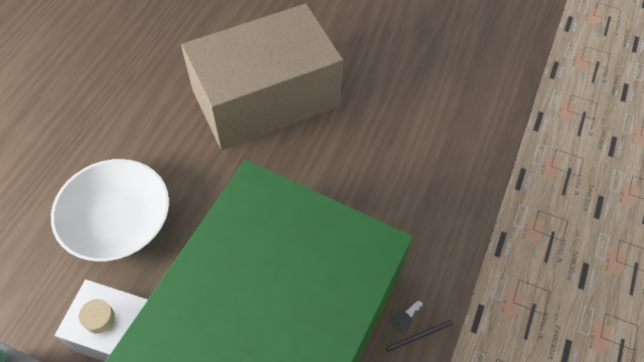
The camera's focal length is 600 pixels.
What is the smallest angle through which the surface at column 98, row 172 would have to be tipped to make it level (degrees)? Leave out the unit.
50
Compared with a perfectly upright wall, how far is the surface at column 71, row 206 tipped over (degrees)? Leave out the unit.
50
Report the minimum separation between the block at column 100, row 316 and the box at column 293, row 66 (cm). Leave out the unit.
23.0
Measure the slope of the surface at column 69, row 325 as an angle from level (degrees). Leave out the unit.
0
